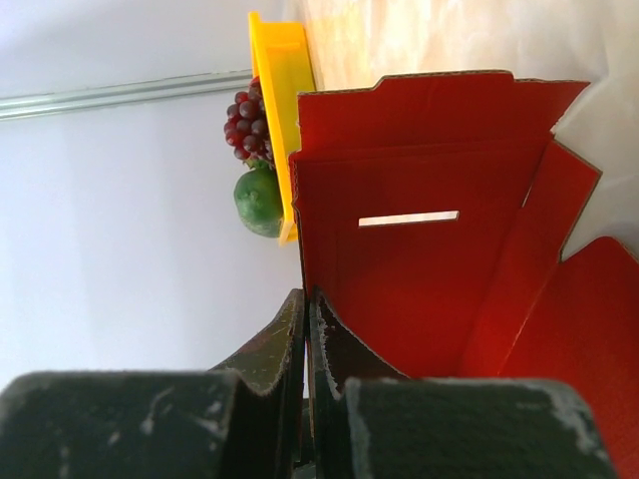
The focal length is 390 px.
the spot at pixel <617, 421> depth value - 10.4cm
estimated depth of the spot at pixel <306, 154> - 11.3cm
sensor-to-spot at pixel <393, 296> distance - 16.2cm
range to the spot at pixel <89, 37> - 60.1cm
Euclidean the spot at pixel <393, 296>–the spot at pixel <292, 279> - 65.5cm
